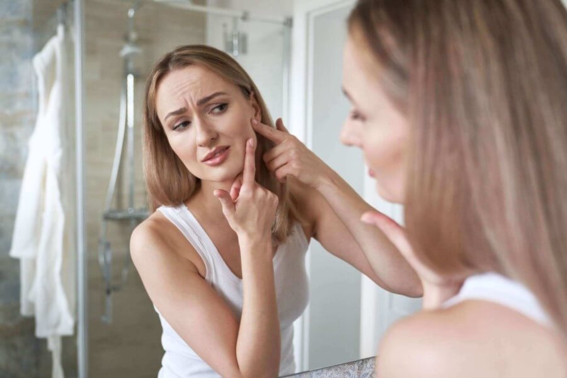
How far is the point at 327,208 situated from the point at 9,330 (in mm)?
550

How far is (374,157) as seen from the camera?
0.45 m

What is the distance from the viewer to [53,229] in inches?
35.0

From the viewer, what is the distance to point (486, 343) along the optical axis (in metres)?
0.35

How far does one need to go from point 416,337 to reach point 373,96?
0.19 metres

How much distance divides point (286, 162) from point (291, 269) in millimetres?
186

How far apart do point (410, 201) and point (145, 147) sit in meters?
0.52

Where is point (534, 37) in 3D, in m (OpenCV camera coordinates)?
(0.19, -0.11, 0.38)

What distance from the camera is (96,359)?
801 mm

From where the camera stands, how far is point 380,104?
1.40 feet

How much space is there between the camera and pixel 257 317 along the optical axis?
28.3 inches

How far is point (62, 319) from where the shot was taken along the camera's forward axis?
830mm

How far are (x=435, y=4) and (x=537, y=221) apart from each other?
18cm

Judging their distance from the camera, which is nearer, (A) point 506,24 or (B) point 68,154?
(A) point 506,24

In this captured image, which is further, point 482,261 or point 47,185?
point 47,185

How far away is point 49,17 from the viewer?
2.77 feet

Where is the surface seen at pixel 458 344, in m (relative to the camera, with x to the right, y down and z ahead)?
(0.12, 0.11, 0.36)

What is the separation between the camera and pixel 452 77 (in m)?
0.38

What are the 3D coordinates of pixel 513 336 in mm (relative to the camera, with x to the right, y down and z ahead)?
(160, 102, 355)

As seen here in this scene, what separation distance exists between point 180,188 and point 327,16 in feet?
1.30

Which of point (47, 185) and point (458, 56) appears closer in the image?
point (458, 56)
